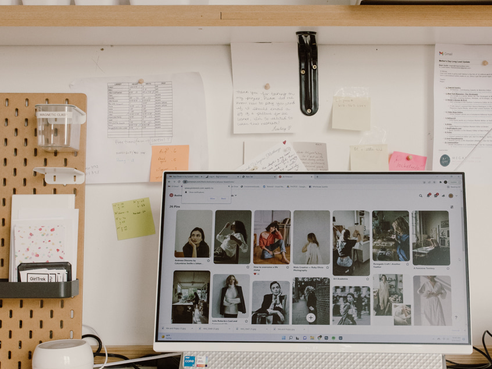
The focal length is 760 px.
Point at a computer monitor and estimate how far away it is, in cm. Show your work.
Location: (314, 272)
Edges: (158, 272), (467, 272)
Apparent span = 467 - 158 = 309 px
True span ≈ 53.0 cm
Depth = focal length * true span / apparent span = 760 * 53.0 / 309 = 130.4 cm
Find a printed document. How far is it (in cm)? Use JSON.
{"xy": [483, 112], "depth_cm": 148.5}
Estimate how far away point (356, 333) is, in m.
1.283
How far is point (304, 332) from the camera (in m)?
1.285
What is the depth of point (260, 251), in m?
1.311
